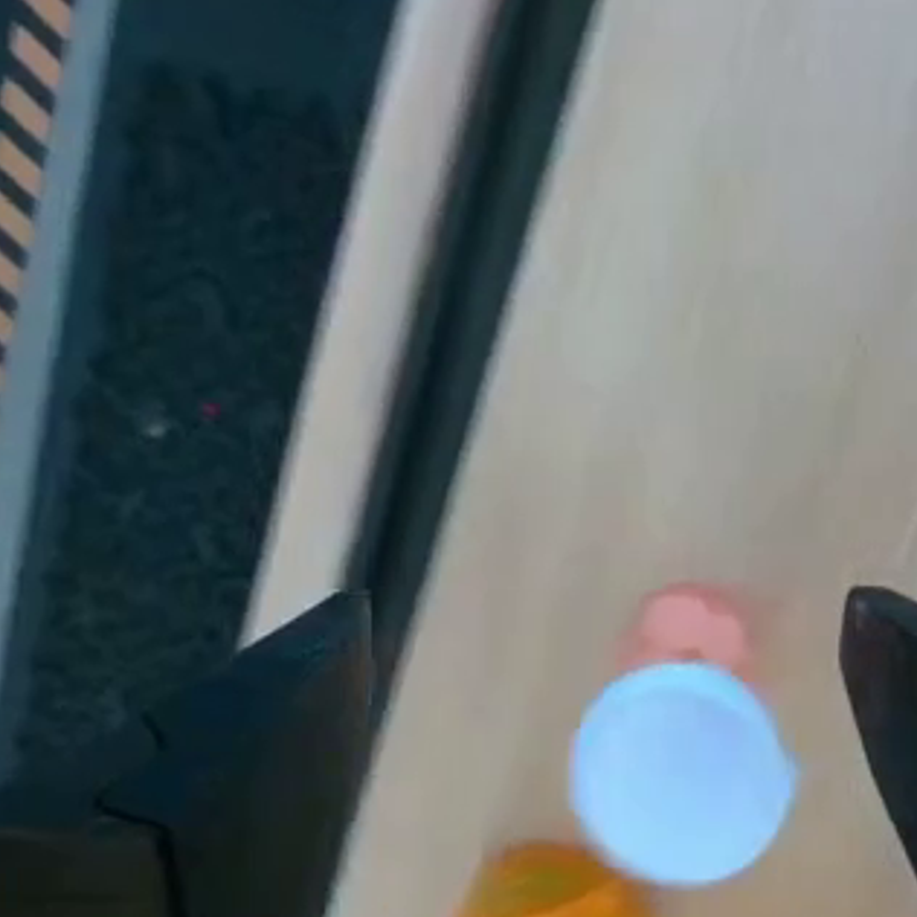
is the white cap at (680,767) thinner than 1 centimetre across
no
